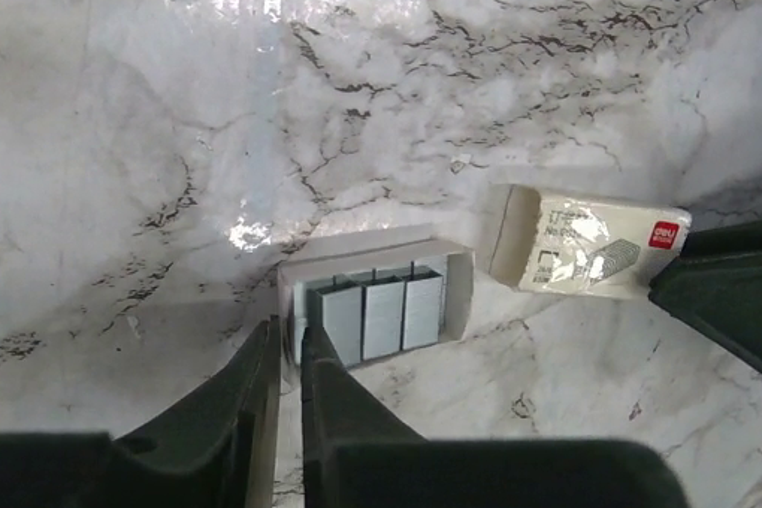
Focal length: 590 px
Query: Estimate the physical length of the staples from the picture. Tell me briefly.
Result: Judging from the image, the staples is about 0.021 metres long.
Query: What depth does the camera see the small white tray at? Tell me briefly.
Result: The camera is separated from the small white tray by 0.169 metres.
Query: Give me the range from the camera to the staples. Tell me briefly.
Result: Looking through the camera, the staples is about 0.160 metres away.
